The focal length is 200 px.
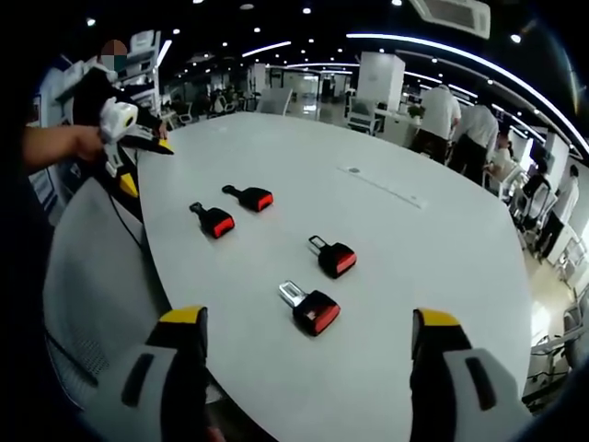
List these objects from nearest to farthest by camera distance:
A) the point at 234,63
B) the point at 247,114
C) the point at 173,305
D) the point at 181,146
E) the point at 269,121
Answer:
the point at 173,305 < the point at 181,146 < the point at 269,121 < the point at 247,114 < the point at 234,63

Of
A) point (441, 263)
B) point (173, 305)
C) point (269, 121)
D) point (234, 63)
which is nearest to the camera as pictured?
point (173, 305)

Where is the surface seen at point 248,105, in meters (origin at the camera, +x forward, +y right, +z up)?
(4.594, -1.469, 3.370)

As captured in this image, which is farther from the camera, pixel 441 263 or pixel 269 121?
pixel 269 121

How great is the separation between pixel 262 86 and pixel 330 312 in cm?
657.7

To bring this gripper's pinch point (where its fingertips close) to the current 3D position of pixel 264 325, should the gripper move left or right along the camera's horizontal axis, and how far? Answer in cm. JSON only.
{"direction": "left", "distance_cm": 5.2}

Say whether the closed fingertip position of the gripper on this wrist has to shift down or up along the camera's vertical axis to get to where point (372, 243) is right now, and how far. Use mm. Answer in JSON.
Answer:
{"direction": "up", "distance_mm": 27}

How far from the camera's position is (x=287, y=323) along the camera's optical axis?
234mm

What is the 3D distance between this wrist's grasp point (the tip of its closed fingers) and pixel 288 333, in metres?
0.127

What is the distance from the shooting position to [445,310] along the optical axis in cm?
23.5

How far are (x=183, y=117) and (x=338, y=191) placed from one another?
5136 millimetres

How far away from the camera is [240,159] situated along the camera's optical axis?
0.655 m

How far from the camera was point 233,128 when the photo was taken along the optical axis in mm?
1103

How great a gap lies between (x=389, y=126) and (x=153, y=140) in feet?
11.505

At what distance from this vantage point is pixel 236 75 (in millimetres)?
4512

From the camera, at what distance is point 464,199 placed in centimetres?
54.0

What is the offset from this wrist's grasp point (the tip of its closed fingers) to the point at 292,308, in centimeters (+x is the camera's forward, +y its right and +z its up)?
(12.7, -1.6, -5.3)

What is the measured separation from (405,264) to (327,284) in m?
0.155

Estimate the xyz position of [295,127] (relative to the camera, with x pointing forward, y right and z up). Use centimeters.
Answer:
(109.4, -3.2, 60.2)

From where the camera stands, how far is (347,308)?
25.3cm

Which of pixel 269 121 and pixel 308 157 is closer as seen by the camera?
pixel 308 157

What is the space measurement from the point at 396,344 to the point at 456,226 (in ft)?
1.297

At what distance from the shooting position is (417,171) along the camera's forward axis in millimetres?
674

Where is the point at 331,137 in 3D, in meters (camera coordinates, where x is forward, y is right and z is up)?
(0.931, 0.159, 0.454)

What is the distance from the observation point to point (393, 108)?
3817 millimetres

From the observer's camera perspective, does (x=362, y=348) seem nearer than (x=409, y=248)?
Yes

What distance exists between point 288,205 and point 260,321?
26.9 cm
